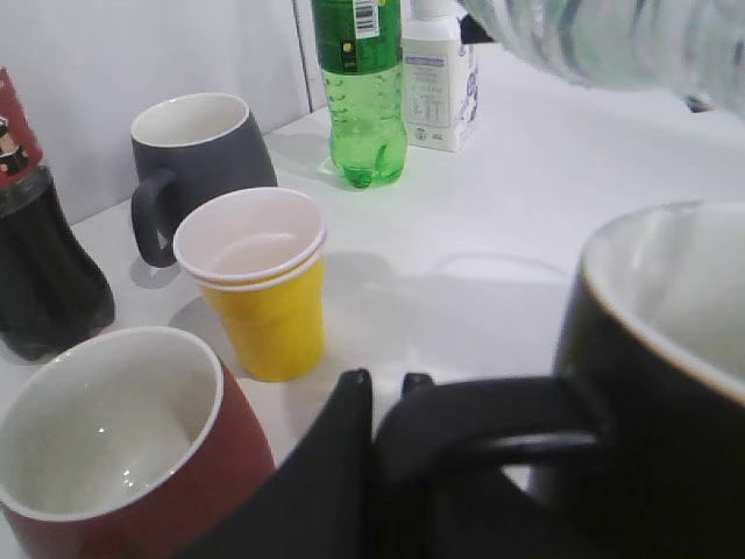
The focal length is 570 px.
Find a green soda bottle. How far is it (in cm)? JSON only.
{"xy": [363, 87], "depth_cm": 40.0}
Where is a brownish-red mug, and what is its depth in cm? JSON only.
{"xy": [118, 455], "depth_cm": 24.6}
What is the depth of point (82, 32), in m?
0.394
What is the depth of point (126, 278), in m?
0.384
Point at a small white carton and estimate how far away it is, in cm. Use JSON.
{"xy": [441, 82], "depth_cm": 45.6}
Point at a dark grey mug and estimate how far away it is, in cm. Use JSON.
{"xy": [192, 157], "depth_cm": 34.6}
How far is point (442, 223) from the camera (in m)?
0.409
